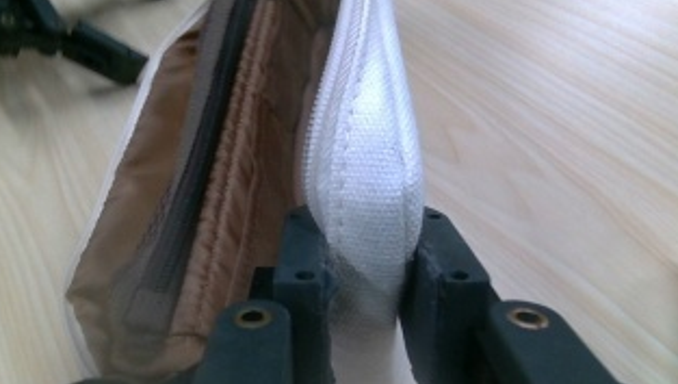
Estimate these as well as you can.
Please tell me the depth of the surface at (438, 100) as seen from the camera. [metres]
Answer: 0.248 meters, roughly.
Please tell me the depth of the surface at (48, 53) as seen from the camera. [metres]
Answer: 0.240 meters, roughly.
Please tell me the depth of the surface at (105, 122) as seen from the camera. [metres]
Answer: 0.256 meters, roughly.
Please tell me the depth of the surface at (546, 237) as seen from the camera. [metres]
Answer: 0.193 meters, roughly.
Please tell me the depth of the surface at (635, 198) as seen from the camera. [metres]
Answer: 0.202 meters, roughly.
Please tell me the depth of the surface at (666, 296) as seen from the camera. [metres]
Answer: 0.174 meters, roughly.
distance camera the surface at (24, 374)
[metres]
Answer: Around 0.170 meters.
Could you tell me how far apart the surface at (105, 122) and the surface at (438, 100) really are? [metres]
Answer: About 0.181 meters, straight-line.
